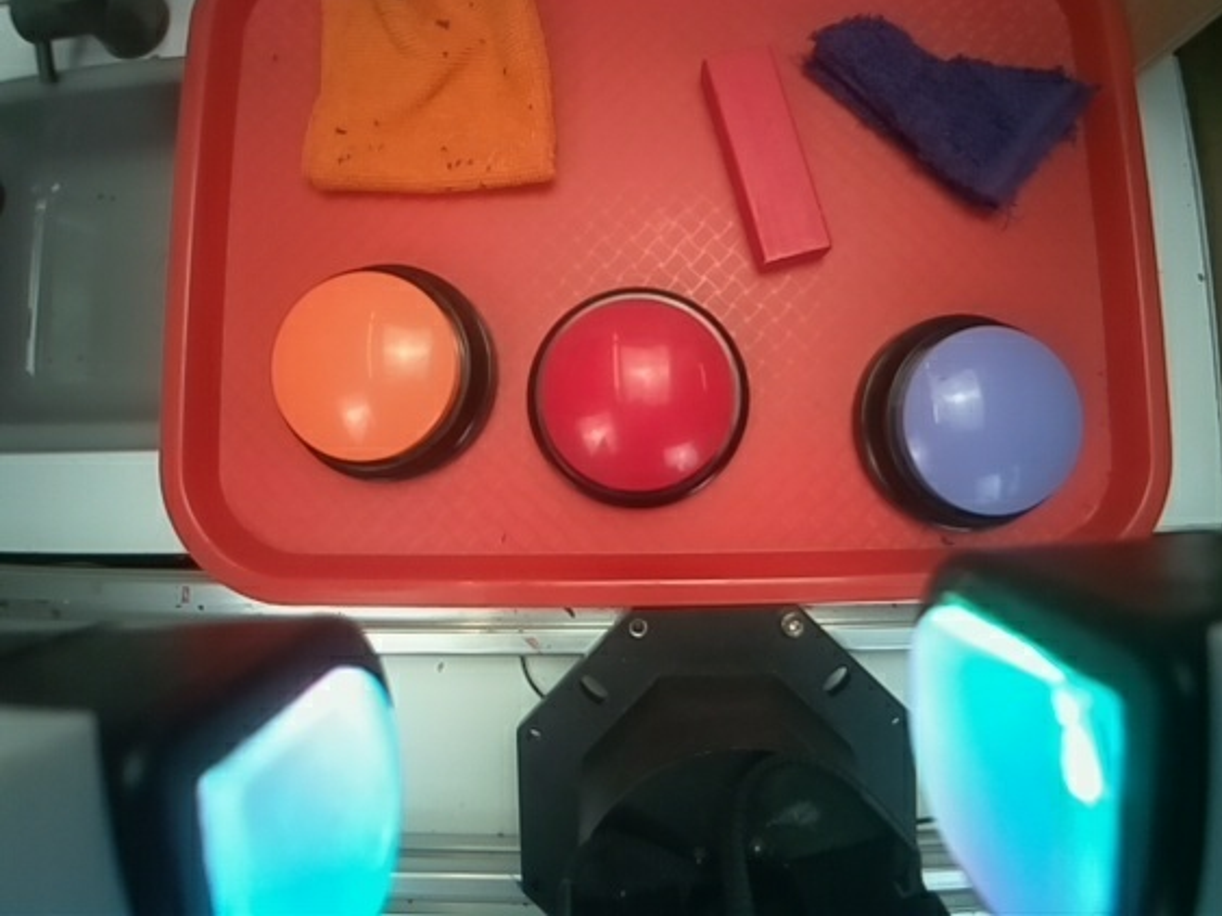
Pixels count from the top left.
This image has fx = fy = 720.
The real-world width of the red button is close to 80 millimetres.
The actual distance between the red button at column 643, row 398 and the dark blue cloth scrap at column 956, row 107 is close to 179 millimetres.
